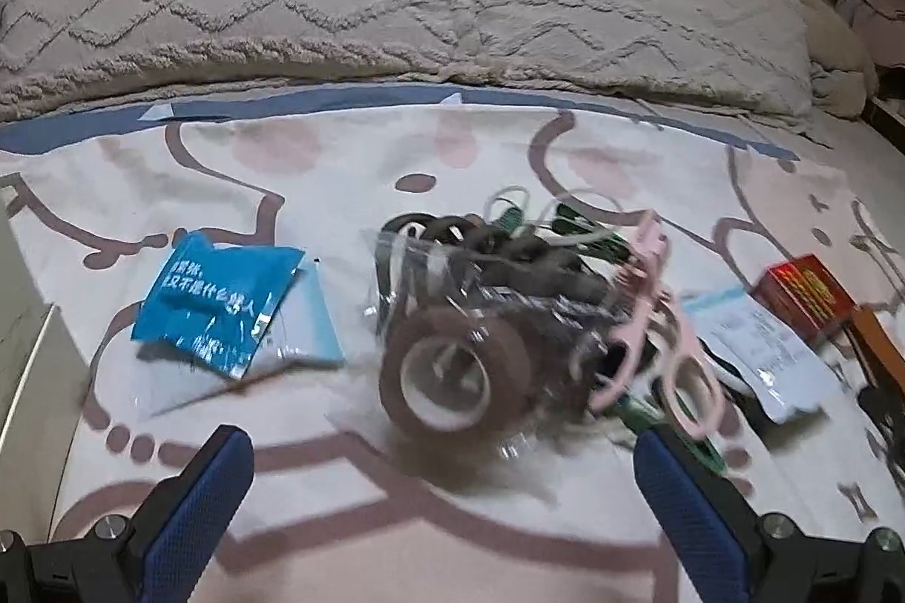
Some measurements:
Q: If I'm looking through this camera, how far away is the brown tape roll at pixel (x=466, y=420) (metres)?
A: 0.138
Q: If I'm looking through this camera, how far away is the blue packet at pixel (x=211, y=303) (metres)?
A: 0.171
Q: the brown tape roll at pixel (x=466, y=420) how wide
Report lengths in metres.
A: 0.047
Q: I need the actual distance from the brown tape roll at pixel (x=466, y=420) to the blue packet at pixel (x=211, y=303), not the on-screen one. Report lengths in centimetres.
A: 11.3
